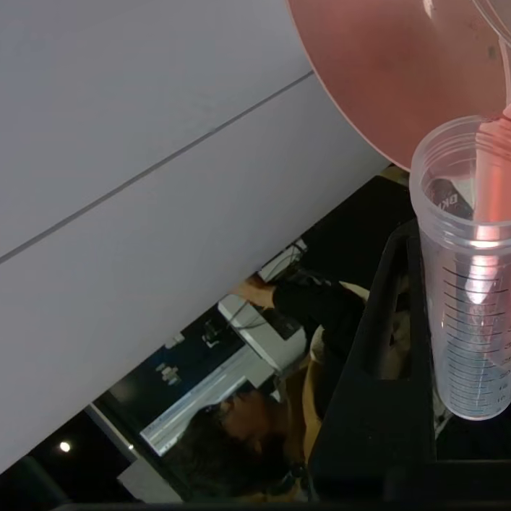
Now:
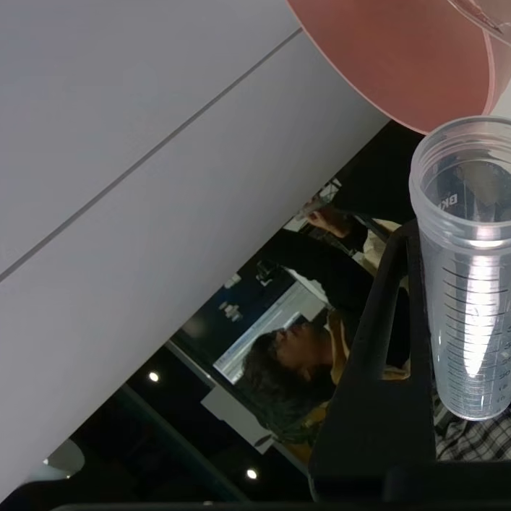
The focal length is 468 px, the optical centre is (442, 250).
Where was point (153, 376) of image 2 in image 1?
[64, 446]
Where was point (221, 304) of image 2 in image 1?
[158, 366]
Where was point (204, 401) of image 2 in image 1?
[121, 477]
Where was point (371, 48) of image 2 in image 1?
[377, 94]
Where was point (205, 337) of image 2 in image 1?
[134, 402]
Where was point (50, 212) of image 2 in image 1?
[8, 231]
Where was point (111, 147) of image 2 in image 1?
[90, 170]
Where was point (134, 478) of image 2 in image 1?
out of view
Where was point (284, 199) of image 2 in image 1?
[253, 249]
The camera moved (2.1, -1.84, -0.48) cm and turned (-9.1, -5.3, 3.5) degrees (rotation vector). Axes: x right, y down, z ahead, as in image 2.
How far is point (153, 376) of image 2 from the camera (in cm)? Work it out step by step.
In image 1: (64, 446)
Lens distortion: small
Corrected for the turn = (64, 446) rotated by (9.1, 5.3, -3.5) degrees = (156, 373)
Disparity in x = 156 - 153 = 3 px, too small to triangulate
Estimated depth: about 271.2 cm
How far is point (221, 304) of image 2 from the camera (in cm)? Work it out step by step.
In image 1: (158, 366)
Lens distortion: small
Corrected for the turn = (158, 366) rotated by (9.1, 5.3, -3.5) degrees = (226, 300)
Disparity in x = 226 - 221 = 5 px, too small to triangulate
Estimated depth: about 246.2 cm
